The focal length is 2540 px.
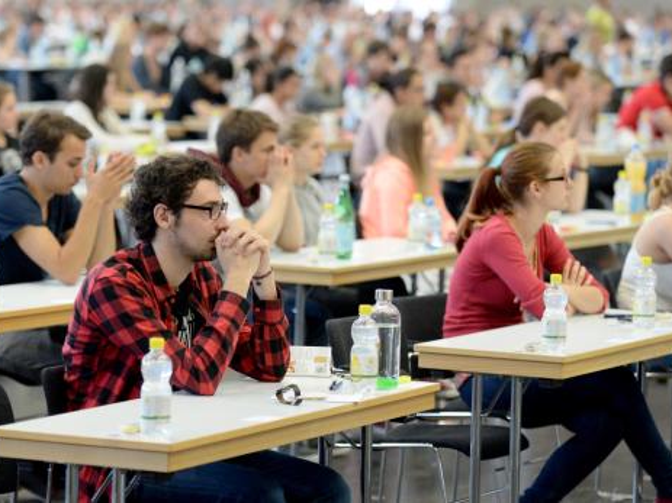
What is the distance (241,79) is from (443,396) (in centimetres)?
1287

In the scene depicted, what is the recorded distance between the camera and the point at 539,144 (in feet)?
27.1

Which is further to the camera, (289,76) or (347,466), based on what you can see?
(289,76)

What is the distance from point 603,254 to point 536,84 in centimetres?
606

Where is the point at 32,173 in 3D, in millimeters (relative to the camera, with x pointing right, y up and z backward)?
(-1030, 266, -8644)

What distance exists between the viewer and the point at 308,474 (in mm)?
6144

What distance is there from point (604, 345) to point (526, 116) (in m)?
4.99

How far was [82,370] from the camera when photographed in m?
6.10

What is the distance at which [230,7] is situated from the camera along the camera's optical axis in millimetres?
46307

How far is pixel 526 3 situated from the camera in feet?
161

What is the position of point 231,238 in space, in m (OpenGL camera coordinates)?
(-0.26, 0.03, -6.24)

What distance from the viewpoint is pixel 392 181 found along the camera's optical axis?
1140 centimetres

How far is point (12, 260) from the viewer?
28.6ft

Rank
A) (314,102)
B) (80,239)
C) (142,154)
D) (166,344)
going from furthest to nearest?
(314,102)
(142,154)
(80,239)
(166,344)

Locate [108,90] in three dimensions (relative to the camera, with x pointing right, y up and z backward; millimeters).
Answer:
(-1406, 994, -15705)

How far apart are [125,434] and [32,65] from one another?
21.1 meters

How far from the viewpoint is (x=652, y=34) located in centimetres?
3795

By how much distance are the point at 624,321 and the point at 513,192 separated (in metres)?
0.56

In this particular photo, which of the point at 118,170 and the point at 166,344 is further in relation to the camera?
the point at 118,170

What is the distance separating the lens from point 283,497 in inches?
232

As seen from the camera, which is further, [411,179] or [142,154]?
[142,154]

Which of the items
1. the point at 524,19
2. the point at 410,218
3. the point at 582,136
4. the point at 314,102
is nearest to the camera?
the point at 410,218

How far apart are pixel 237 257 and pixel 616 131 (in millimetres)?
11569
